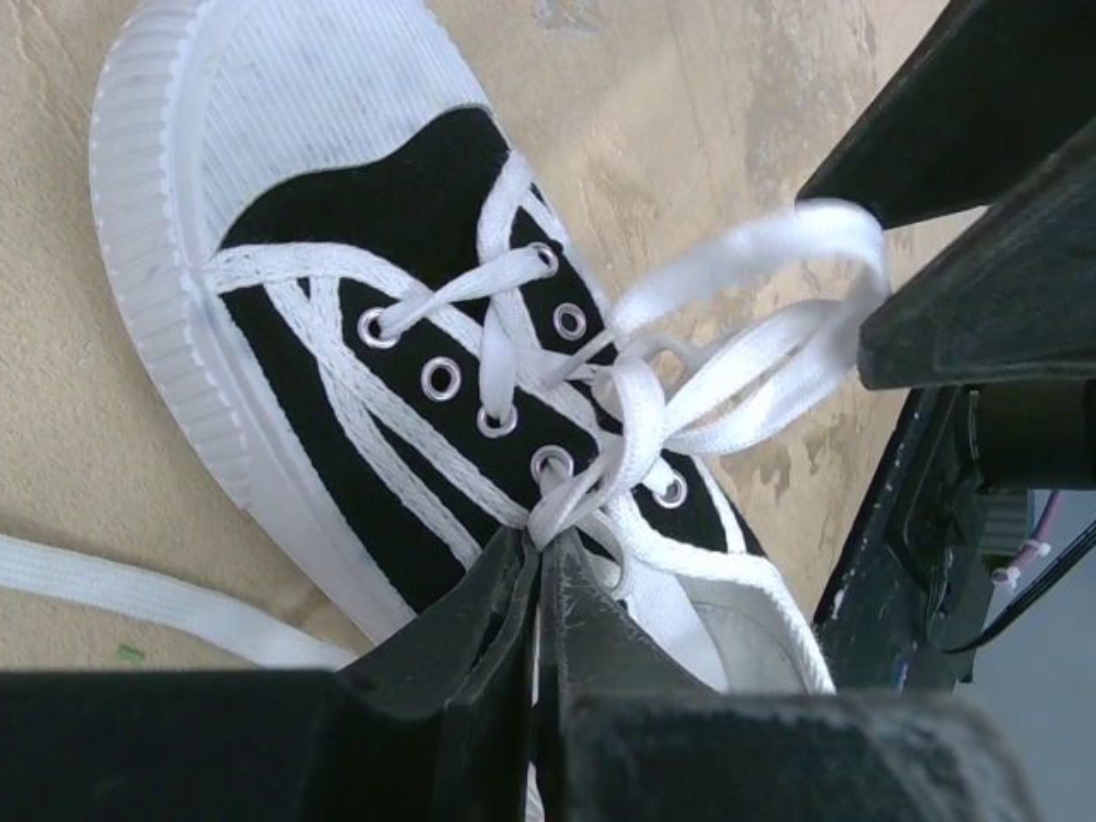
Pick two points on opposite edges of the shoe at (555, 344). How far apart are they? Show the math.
Actual size: about 13.6 cm
Endpoints: (110, 277), (831, 386)
Size in the image = sqrt((831 - 110)^2 + (386 - 277)^2) = 729 px
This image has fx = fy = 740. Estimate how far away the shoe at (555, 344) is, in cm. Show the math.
Depth = focal length * actual size / size in the image = 740 * 13.6 / 729 = 13.8 cm
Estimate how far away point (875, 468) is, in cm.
35.5
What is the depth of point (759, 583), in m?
0.165
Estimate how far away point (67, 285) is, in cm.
14.9
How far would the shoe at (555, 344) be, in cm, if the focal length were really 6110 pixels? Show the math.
Depth = focal length * actual size / size in the image = 6110 * 13.6 / 729 = 114.0 cm
